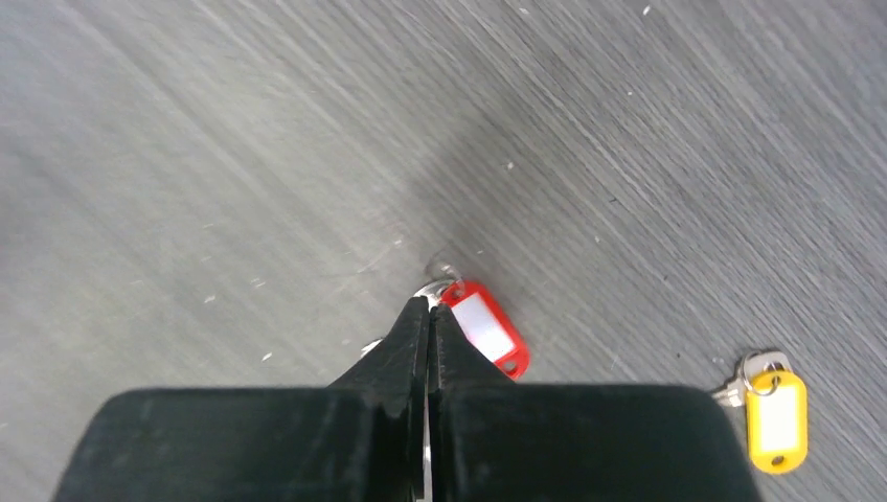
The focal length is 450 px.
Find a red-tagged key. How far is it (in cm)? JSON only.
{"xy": [484, 323], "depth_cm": 18.4}
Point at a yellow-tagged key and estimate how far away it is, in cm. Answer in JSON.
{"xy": [777, 407], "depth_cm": 18.3}
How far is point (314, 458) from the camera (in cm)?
3.2
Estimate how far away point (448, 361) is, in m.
0.093
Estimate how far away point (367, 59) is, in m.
0.167
